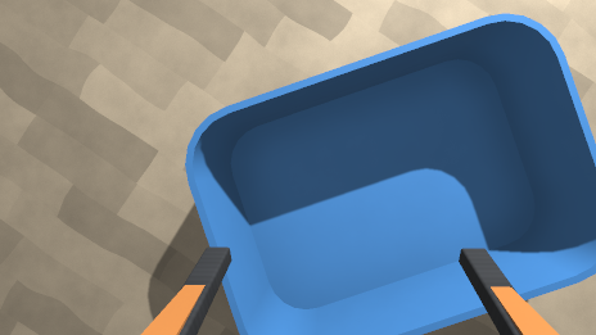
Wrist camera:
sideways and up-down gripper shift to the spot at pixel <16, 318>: Left by 32.0 centimeters; down by 17.8 centimeters
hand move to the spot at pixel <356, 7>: Right by 1.7 centimeters; up by 10.9 centimeters; forward by 22.9 centimeters
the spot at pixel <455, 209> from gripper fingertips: 20.3 centimeters
